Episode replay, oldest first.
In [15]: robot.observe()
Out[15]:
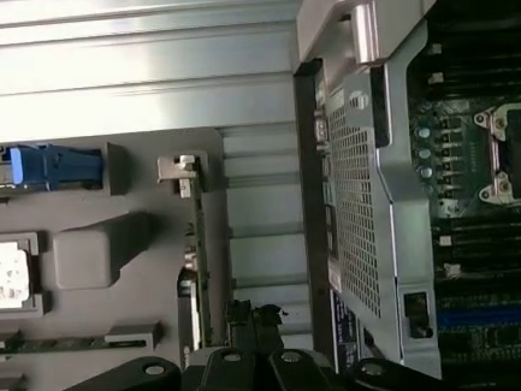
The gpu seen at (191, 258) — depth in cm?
29.0 cm
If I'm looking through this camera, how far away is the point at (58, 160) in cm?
24.1 cm
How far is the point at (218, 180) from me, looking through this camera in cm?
36.8 cm
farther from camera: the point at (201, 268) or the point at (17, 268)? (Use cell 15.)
the point at (17, 268)
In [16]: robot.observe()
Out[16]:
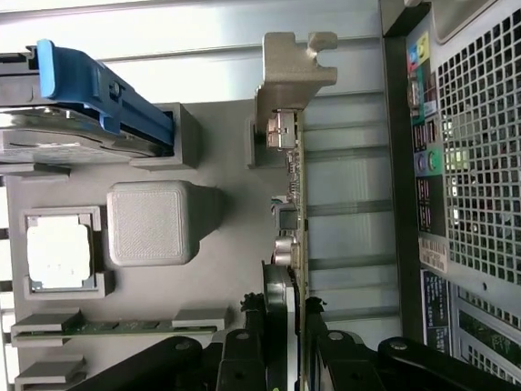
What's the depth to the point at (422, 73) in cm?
22.2 cm
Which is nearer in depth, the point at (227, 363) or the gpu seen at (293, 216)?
the point at (227, 363)
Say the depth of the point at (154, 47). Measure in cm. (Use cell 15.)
36.4 cm
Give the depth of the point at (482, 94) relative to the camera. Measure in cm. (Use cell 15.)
35.8 cm
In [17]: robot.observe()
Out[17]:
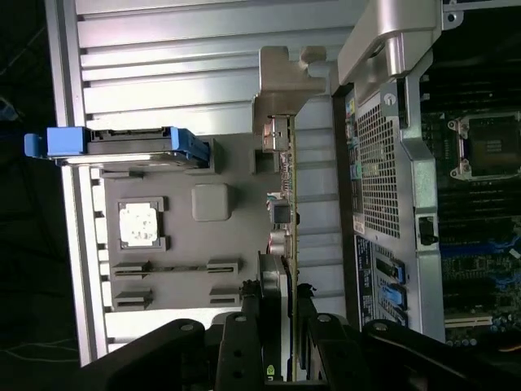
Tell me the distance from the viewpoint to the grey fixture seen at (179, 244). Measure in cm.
38.5 cm
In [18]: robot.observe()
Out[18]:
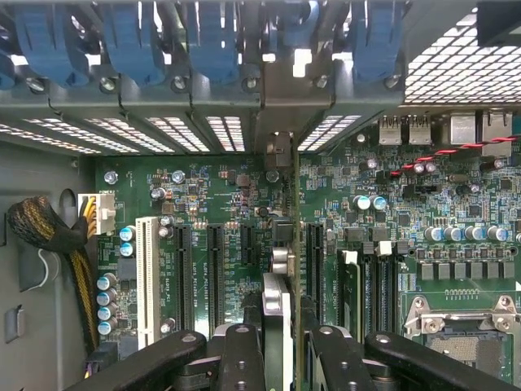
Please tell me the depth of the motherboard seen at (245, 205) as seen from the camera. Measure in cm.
20.1 cm
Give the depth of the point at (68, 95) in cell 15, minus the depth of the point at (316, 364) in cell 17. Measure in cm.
27.3 cm
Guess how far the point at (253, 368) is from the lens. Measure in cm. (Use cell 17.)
7.7 cm
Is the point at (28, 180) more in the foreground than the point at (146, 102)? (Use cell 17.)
no
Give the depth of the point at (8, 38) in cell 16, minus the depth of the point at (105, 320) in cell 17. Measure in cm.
-13.0 cm
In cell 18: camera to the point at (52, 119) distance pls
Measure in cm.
10.6 cm
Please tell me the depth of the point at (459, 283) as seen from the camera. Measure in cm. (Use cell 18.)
20.4 cm
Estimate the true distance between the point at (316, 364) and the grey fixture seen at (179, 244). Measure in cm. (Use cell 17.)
31.5 cm
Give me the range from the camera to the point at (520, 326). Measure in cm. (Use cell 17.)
37.4 cm
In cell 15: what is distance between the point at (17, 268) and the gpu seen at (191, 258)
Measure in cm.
15.1 cm
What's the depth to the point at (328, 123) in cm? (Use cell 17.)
38.3 cm
